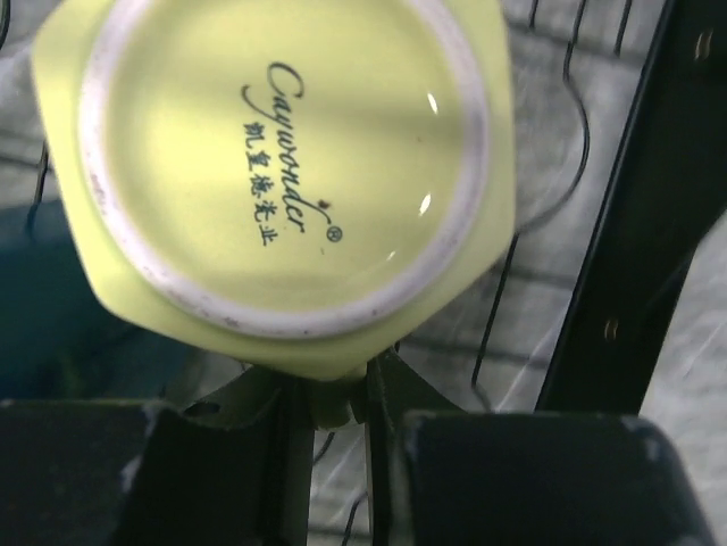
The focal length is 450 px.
1. For this image, determine the depth of the point at (322, 421). A rough figure will do. Reply in plain English.
The distance from the camera to the point at (322, 421) is 0.12 metres.
2. What distance separates the point at (382, 233) from the camera? A rough figure will do. Reply in plain English.
The point at (382, 233) appears at a camera distance of 0.08 metres.
3. How far is the point at (382, 233) away from the point at (440, 399)? A rough figure will do. Reply in plain English.
The vector from the point at (382, 233) to the point at (440, 399) has a length of 0.03 metres.
